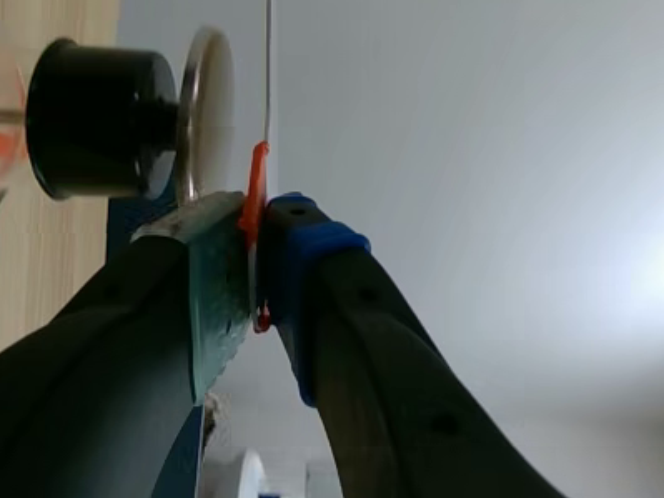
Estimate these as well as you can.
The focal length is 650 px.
**Question:** Figure out whether point 210,222 or point 346,140 is nearer the camera.
**Answer:** point 210,222

**Question:** How far is point 423,197 from me, looking through this camera? (Unit: cm)
**Answer:** about 147 centimeters

**Question:** Estimate depth: point 376,162. (Unit: cm)
**Answer:** about 138 centimeters

